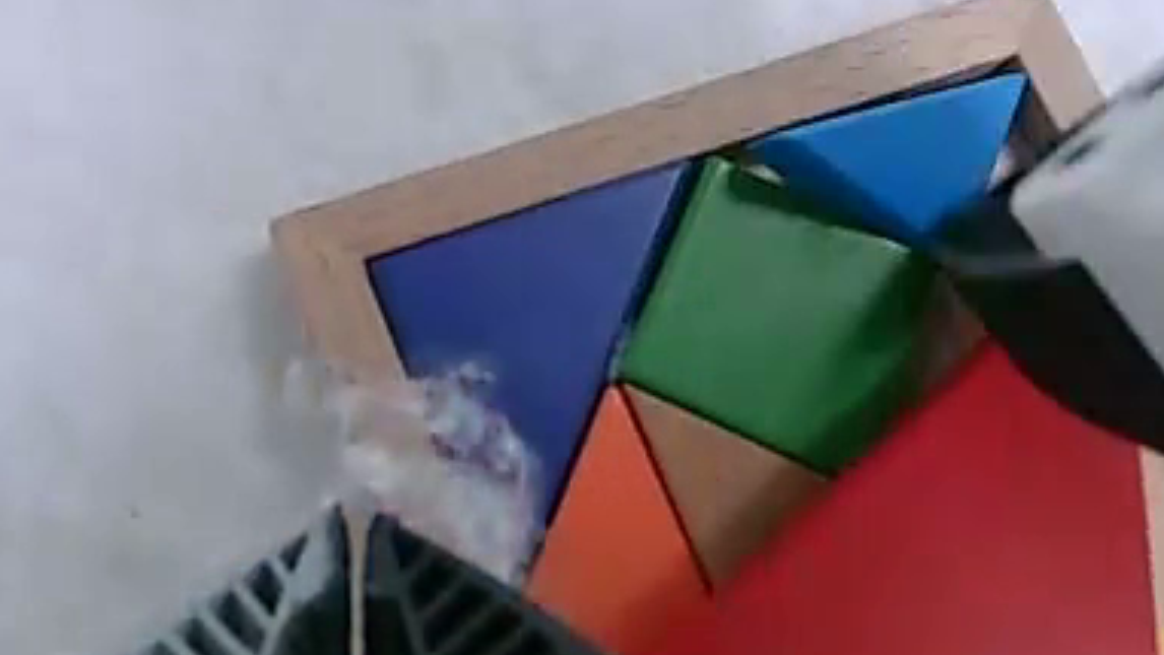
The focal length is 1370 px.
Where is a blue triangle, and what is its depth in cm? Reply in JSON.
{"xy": [894, 166], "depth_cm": 19.1}
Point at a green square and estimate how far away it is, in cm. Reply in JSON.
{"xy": [778, 327], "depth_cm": 18.2}
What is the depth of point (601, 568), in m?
0.171
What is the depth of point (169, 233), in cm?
18.6
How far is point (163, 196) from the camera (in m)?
0.187
